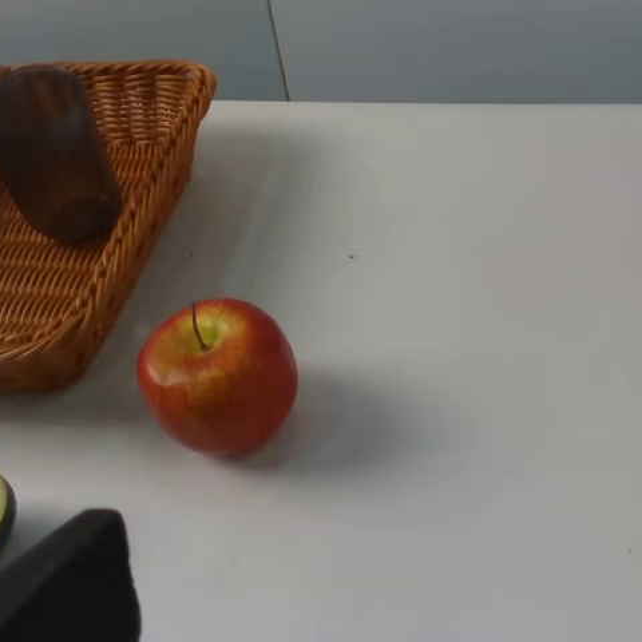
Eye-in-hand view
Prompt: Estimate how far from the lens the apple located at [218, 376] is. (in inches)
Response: Around 16.2 inches.

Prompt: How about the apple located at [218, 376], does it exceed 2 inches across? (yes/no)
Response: Yes.

